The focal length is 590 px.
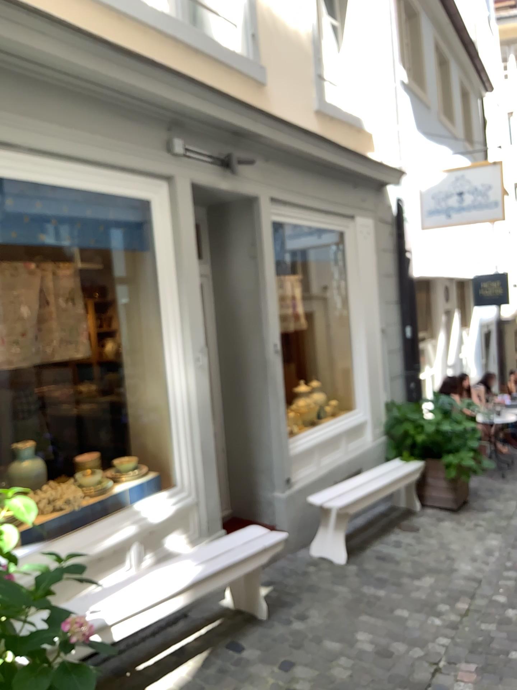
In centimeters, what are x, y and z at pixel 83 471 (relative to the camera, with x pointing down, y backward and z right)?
(77, -349, -105)

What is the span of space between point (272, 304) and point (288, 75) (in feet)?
6.35

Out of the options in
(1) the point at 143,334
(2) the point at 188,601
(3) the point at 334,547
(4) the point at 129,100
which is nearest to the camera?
(2) the point at 188,601

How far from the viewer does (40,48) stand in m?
2.59

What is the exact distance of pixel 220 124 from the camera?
12.5ft

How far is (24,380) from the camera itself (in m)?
3.25

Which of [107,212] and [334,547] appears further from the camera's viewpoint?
[334,547]

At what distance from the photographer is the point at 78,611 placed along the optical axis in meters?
2.27

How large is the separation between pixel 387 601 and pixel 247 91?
11.5ft

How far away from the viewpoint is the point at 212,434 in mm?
4602

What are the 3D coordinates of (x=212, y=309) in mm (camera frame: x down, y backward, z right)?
(-264, -4688, -375)

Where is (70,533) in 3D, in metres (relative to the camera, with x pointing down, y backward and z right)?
(0.96, -2.95, -0.95)

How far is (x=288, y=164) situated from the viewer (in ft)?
15.5

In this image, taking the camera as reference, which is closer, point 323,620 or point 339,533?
point 323,620

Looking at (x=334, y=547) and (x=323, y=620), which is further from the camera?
(x=334, y=547)

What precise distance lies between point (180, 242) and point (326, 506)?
225cm

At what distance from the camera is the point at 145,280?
3.72 m

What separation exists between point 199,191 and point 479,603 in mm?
3196

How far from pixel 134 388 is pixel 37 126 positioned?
1707 millimetres

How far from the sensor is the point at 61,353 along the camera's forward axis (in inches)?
135

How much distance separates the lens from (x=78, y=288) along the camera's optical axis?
352 centimetres

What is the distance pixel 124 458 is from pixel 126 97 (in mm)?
2173

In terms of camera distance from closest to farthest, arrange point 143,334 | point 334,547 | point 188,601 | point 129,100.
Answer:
point 188,601 < point 129,100 < point 143,334 < point 334,547
